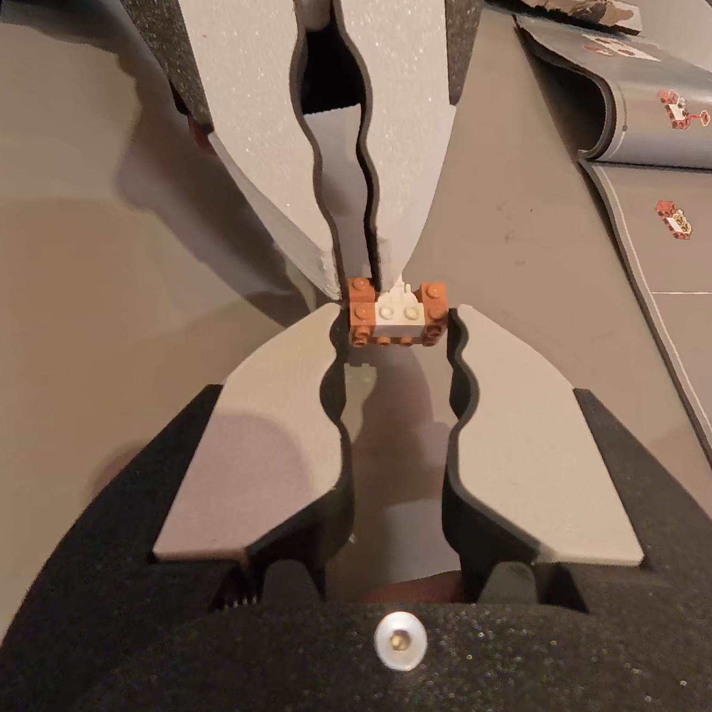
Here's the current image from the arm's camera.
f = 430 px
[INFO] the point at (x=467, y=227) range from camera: 216 mm
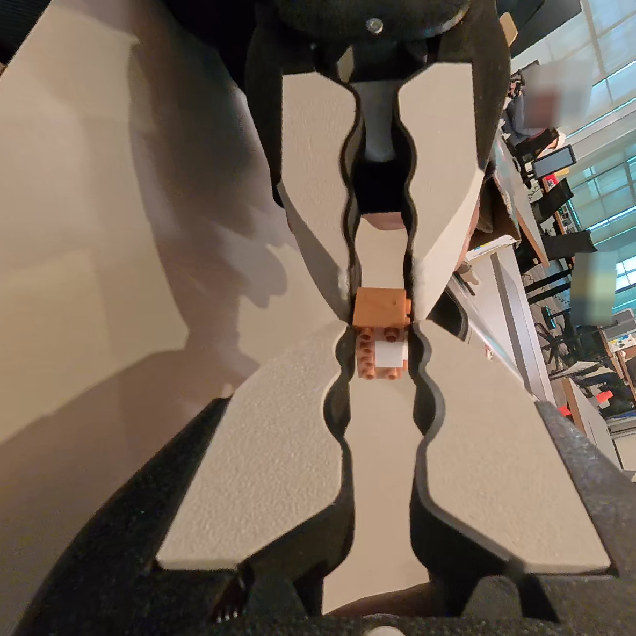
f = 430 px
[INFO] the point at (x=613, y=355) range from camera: 3868 mm
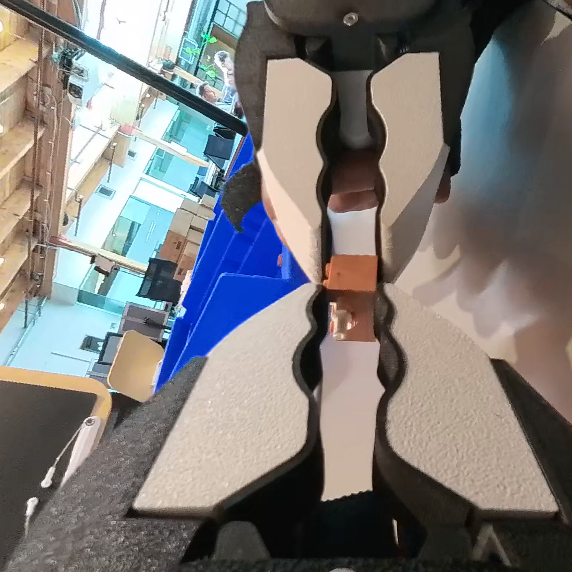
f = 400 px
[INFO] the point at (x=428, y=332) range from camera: 96 mm
